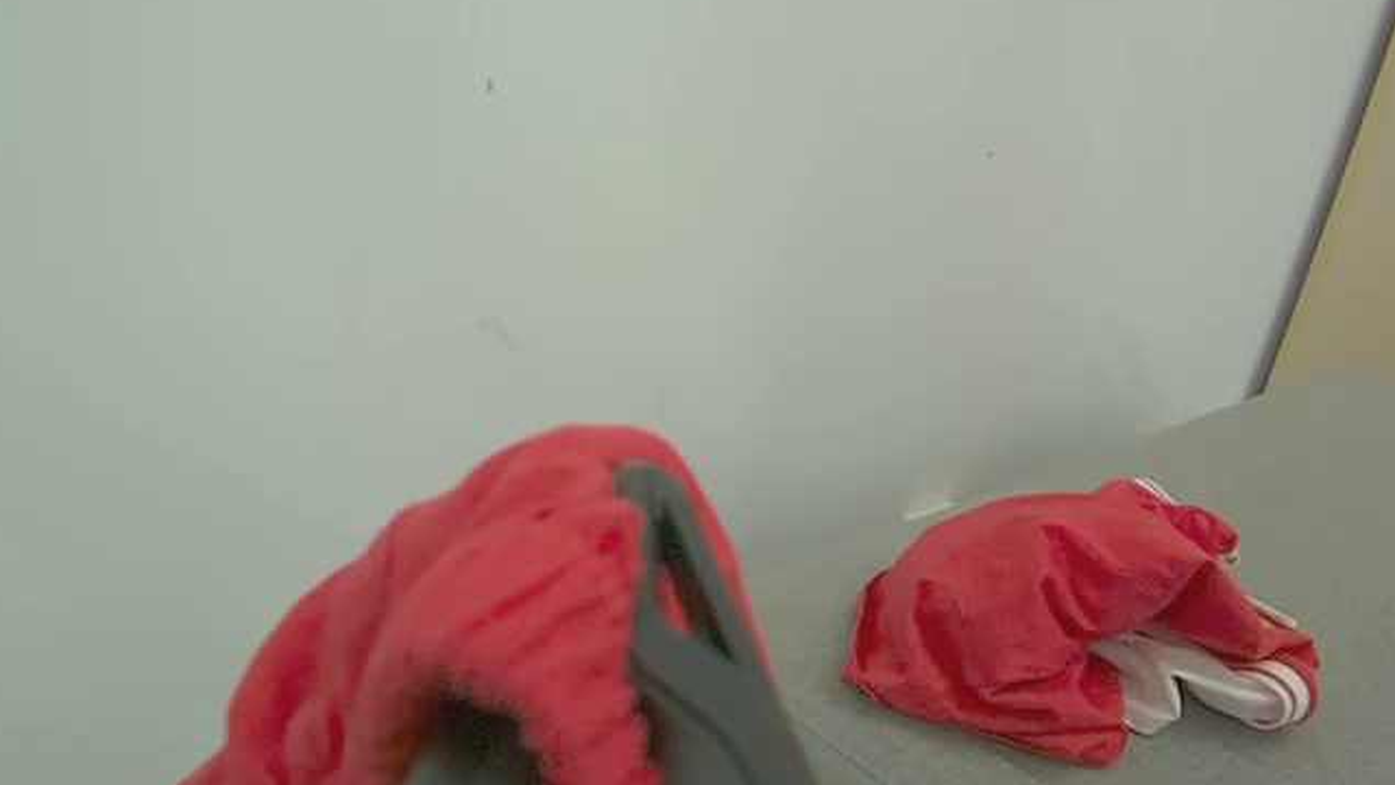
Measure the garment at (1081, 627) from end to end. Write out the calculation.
Real size ≈ 19.1 cm
Opposite edges: (846, 664), (1253, 601)
Size in the image = √((1253 − 846)² + (664 − 601)²) = 412 px
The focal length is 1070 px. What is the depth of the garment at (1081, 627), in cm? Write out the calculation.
Depth = focal length × real size ÷ size in the image = 1070 × 19.1 ÷ 412 = 49.6 cm
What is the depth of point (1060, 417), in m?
1.272
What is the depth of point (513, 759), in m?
0.075
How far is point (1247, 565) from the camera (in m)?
0.656
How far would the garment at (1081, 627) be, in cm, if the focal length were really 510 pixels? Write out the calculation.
Depth = focal length × real size ÷ size in the image = 510 × 19.1 ÷ 412 = 23.6 cm
